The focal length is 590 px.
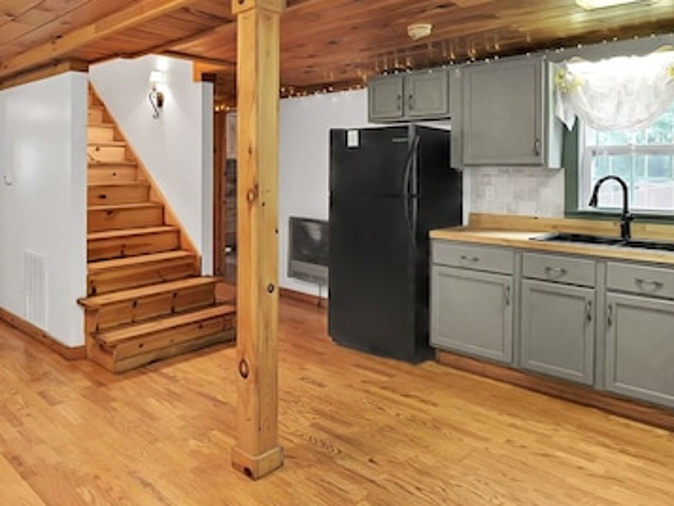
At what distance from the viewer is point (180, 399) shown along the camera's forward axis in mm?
3457

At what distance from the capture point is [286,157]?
19.4 feet

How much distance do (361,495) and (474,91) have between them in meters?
2.78

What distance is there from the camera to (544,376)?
3.72m

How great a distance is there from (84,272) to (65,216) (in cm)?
42

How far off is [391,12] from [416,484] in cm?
222

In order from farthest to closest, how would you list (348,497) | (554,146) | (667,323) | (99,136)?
(99,136)
(554,146)
(667,323)
(348,497)

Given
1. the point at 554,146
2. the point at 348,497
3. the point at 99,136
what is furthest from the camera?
the point at 99,136

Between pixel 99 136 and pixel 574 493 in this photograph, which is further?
pixel 99 136

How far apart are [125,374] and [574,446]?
266 centimetres

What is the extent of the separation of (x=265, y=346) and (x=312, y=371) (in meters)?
1.39

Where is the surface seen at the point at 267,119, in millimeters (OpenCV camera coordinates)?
(-313, -590, 2562)

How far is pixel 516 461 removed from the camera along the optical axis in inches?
113

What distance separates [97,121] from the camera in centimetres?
517

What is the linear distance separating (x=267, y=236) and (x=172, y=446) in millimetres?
1145

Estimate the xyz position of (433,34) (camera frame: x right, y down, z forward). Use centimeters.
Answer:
(56, -129, 346)

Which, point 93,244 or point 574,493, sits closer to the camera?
point 574,493

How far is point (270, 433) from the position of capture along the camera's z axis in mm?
2698

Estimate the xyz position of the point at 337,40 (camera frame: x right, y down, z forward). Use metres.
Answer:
(-0.01, -1.32, 3.61)

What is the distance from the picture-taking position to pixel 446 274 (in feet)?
13.5

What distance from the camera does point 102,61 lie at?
392 centimetres

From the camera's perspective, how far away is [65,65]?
395 cm

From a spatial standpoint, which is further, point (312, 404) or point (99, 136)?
point (99, 136)
